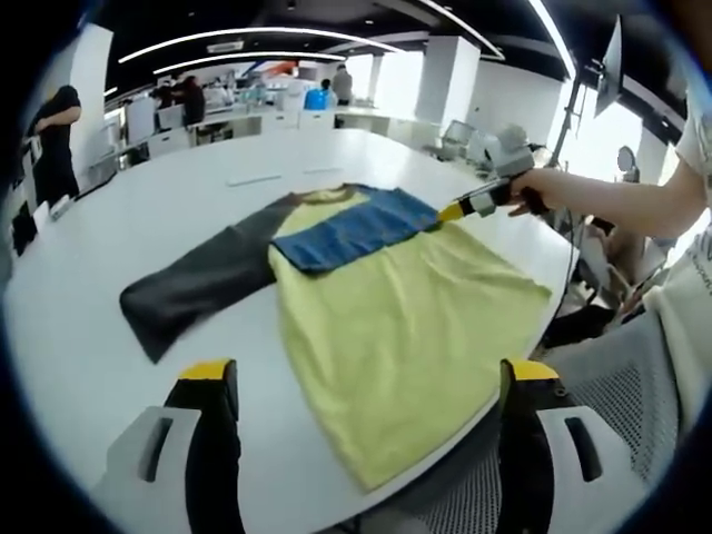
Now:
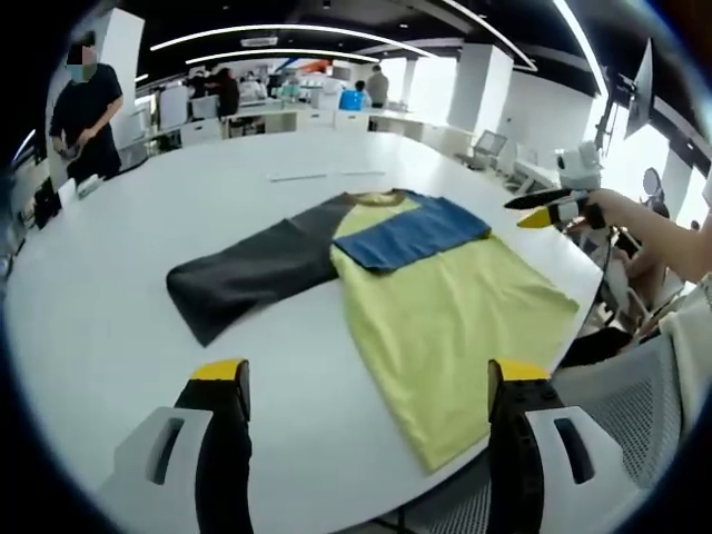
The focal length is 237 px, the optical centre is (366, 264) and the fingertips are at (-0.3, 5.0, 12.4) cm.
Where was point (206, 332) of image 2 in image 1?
[155, 349]
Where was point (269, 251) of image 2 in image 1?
[212, 261]
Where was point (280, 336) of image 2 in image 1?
[220, 347]
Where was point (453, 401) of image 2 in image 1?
[392, 411]
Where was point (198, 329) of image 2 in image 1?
[148, 346]
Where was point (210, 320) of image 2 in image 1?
[158, 336]
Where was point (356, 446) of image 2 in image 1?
[287, 463]
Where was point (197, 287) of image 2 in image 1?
[145, 304]
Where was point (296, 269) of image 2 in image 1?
[236, 277]
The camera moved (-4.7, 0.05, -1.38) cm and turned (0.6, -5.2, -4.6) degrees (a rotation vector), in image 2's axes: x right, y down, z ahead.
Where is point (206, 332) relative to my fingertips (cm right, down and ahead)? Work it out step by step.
Match in image 1: (155, 349)
Lens distortion: too large to triangulate
Depth by eye ≈ 17.7 cm
Right of the camera ≈ -14.9 cm
Down from the camera ≈ 6.3 cm
Offset = (right, down, depth) - fingertips = (-14.9, 6.3, 17.7) - (-0.3, 5.0, 12.4) = (-14.6, 1.3, 5.3) cm
Would closing now pinch that exact spot? no
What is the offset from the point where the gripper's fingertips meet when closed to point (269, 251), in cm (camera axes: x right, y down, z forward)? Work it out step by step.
Match in image 1: (212, 261)
Lens distortion: too large to triangulate
Depth by eye ≈ 27.2 cm
Right of the camera ≈ -11.8 cm
Down from the camera ≈ -1.5 cm
Offset = (right, down, depth) - fingertips = (-11.8, -1.5, 27.2) - (-0.3, 5.0, 12.4) = (-11.5, -6.5, 14.8) cm
Would closing now pinch that exact spot? no
